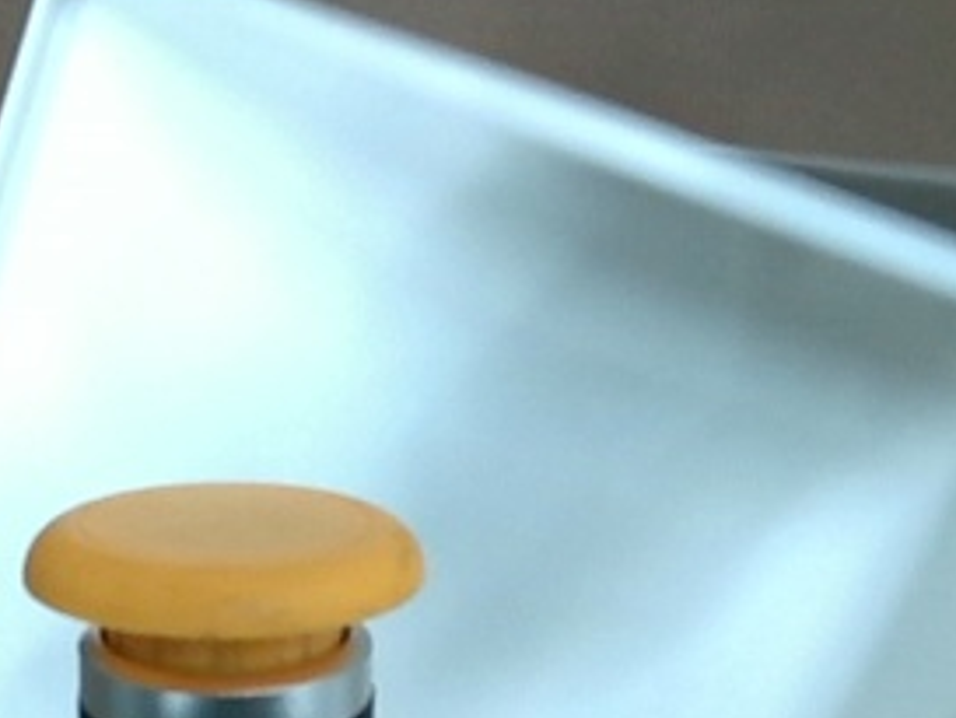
how long is the yellow button seen at (208, 579)
[mm]

37

Estimate the camera's range to the yellow button seen at (208, 579). [mm]

126

